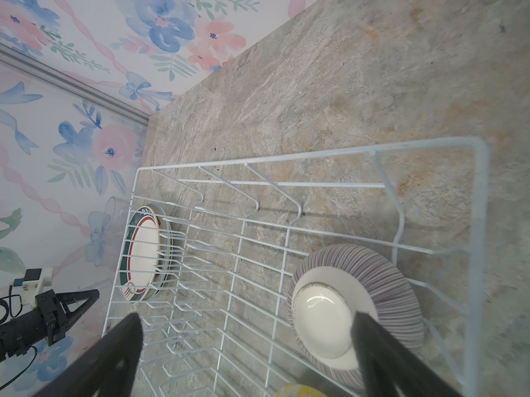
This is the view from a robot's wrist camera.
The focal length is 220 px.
Input: If each half of the frame held a separate inventory, which half's inventory, left or right, would contain the purple-striped bowl at x=382, y=280?
Output: right
Input: Scanning the photo from its right edge to its left, does the centre come before or after the purple-striped bowl at x=382, y=280?
Output: after
